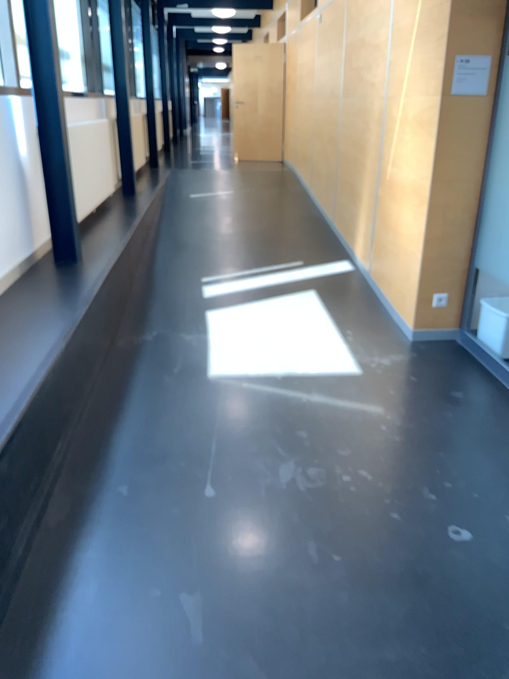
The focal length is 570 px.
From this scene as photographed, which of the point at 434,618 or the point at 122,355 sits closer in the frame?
the point at 434,618

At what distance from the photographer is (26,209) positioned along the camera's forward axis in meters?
3.65

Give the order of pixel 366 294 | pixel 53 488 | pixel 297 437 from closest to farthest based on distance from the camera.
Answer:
pixel 53 488
pixel 297 437
pixel 366 294

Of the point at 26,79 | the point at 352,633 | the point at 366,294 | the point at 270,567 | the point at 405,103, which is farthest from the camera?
the point at 366,294

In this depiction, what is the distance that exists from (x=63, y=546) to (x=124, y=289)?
100 inches

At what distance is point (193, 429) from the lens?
2838 mm

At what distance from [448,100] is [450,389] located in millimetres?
1700

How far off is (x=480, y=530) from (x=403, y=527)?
29 centimetres

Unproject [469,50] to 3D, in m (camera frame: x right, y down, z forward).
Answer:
(1.25, -1.63, 3.31)

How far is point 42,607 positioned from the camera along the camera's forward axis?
1.84 metres

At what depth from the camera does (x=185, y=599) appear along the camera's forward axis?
1.87 meters

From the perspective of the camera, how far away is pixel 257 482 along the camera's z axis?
8.05 feet

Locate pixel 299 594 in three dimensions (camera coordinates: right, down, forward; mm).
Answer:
(153, 868, 1896)

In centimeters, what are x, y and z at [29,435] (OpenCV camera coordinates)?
(-80, 37, 204)

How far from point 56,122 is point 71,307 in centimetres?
133

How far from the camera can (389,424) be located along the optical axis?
2.91 m

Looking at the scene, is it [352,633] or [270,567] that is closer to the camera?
[352,633]

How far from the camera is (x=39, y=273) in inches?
144

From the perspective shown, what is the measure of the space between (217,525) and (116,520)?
393 millimetres

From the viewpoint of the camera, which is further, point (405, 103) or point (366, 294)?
point (366, 294)

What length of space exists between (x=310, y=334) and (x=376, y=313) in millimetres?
706

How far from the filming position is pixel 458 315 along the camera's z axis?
3.92m

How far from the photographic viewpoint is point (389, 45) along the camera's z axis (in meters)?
4.16
